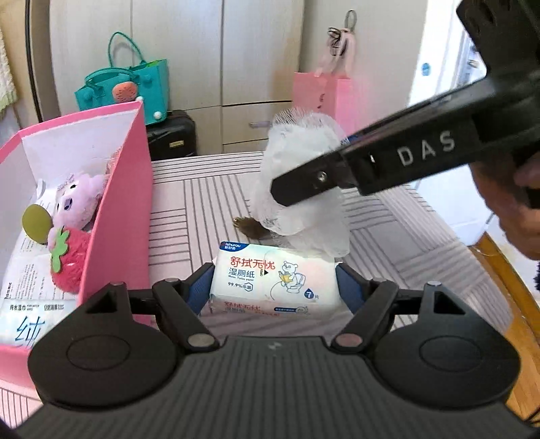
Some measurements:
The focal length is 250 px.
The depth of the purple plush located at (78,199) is 20.9 centimetres.
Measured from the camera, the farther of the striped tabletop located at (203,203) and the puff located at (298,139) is the striped tabletop.
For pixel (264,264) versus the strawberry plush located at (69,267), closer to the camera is pixel (264,264).
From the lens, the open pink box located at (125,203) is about 16.4 centimetres away.
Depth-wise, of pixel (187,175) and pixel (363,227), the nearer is pixel (363,227).
